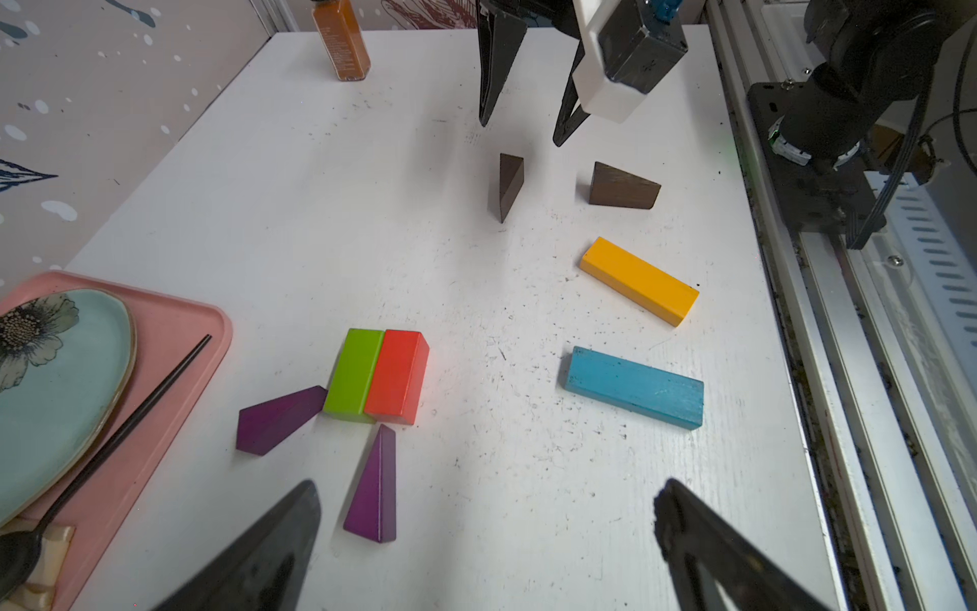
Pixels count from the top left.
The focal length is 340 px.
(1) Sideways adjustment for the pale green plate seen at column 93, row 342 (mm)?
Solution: About 354 millimetres left.
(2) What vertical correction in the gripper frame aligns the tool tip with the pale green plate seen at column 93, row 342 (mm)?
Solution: The gripper should go 85 millimetres down.
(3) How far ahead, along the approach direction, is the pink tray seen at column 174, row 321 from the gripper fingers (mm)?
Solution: Close to 217 millimetres.
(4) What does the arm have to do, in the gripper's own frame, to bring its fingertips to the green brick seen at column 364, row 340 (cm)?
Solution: The gripper should go 9.3 centimetres left, 5.7 centimetres down and 15.9 centimetres forward.
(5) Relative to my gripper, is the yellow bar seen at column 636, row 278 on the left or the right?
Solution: That's right.
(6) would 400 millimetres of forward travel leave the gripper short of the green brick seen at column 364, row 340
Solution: no
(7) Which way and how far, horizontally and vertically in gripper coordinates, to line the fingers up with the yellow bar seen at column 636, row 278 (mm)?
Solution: The sideways and vertical offset from the gripper's axis to the yellow bar seen at column 636, row 278 is 123 millimetres right and 25 millimetres down.
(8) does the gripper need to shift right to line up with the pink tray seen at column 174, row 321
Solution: no
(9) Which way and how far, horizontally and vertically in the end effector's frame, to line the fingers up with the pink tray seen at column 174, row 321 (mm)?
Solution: Aligning the claw with the pink tray seen at column 174, row 321 in gripper coordinates takes 293 millimetres left and 76 millimetres down.
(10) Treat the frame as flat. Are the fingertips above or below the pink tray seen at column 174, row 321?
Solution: In the frame, the fingertips are below the pink tray seen at column 174, row 321.
